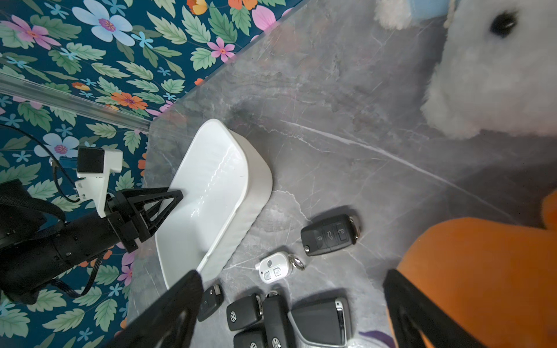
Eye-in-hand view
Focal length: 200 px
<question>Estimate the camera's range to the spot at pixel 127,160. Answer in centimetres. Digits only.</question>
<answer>66.8</answer>
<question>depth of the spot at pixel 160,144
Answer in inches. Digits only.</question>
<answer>23.0</answer>
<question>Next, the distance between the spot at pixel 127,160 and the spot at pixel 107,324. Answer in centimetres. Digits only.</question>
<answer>46.7</answer>
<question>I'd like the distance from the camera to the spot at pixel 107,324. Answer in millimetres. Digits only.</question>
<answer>579</answer>
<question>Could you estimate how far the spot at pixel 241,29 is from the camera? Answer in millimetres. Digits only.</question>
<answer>390</answer>
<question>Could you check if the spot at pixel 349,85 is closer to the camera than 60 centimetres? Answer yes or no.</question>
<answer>yes</answer>
